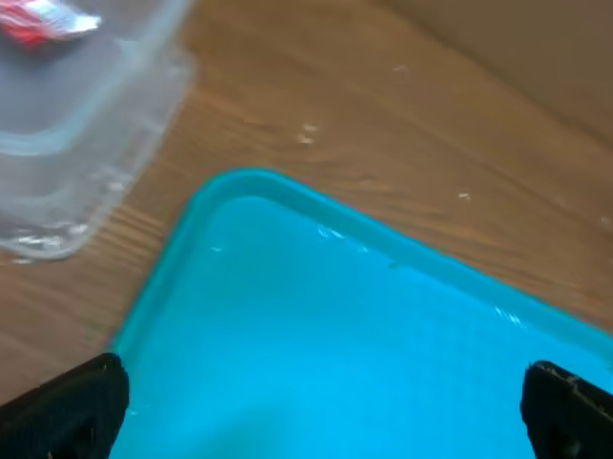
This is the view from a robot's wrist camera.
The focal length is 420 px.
From where the picture was taken, the surface at [568, 207] is about 449 mm away.
From where the picture was taken, the surface at [530, 153] is about 466 mm away.
From where the picture was taken, the surface at [284, 217] is about 302 mm away.
From where the picture was taken, the surface at [473, 293] is about 336 mm away.
